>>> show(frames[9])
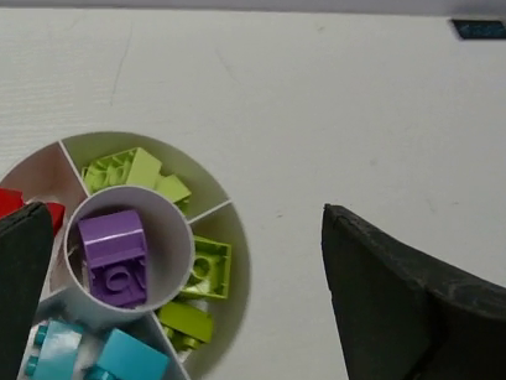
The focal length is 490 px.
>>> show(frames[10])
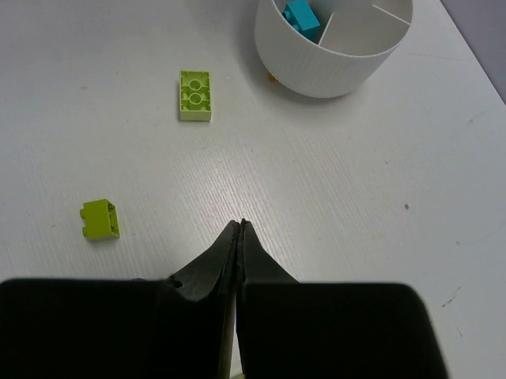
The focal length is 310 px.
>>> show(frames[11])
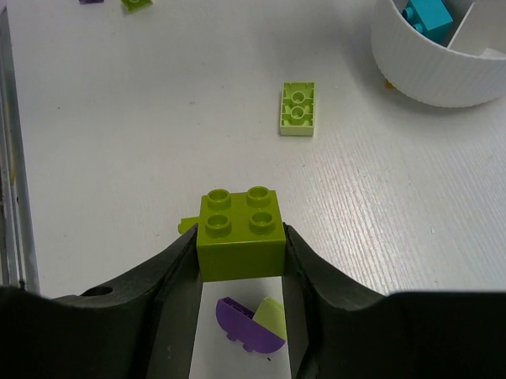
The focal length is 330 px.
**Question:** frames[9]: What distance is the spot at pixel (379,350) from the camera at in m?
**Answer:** The scene depth at the spot at pixel (379,350) is 0.105 m.

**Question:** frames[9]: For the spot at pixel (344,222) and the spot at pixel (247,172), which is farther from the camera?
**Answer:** Depth comparison of the spot at pixel (344,222) and the spot at pixel (247,172): the farther is the spot at pixel (247,172).

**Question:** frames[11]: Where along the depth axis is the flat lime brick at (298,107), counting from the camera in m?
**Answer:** The picture puts the flat lime brick at (298,107) at a depth of 0.313 m.

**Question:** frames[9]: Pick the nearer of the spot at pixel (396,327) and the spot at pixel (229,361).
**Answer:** Comparing the spot at pixel (396,327) with the spot at pixel (229,361), the nearer to the camera is the spot at pixel (396,327).

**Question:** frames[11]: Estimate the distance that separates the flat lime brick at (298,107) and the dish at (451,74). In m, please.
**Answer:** Measured in 3D, the distance from the flat lime brick at (298,107) to the dish at (451,74) is 0.127 m.

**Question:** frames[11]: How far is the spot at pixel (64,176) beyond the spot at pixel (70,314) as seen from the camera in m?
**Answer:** Taking the spot at pixel (70,314) as the reference, the spot at pixel (64,176) is farther away by 0.316 m.

